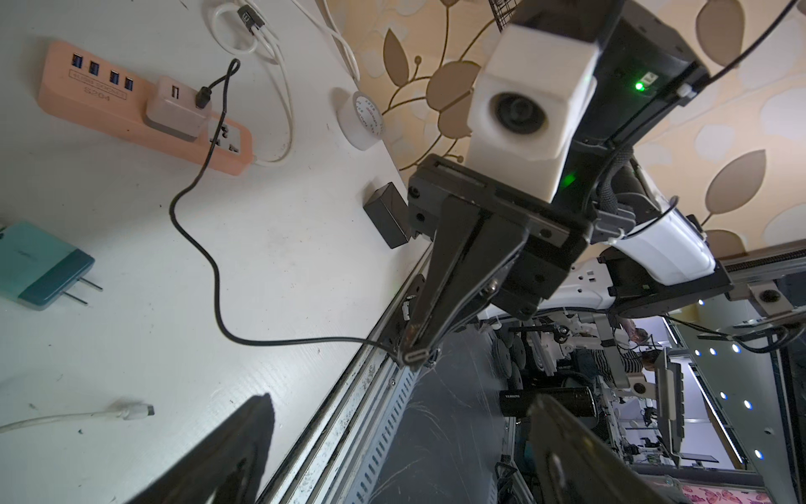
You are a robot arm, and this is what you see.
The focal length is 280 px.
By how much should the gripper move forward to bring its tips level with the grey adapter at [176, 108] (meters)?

Looks like 0.207 meters.

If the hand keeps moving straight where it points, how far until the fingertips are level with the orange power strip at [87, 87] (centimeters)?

Roughly 20.2 centimeters ahead of the tips.

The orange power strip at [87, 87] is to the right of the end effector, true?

no

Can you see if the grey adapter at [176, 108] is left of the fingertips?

yes

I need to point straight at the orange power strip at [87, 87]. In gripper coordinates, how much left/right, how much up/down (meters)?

The gripper should go 0.259 meters left and 0.096 meters up.

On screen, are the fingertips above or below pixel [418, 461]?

In the 2D image, the fingertips are above pixel [418, 461].

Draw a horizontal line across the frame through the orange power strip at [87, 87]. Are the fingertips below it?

Yes.

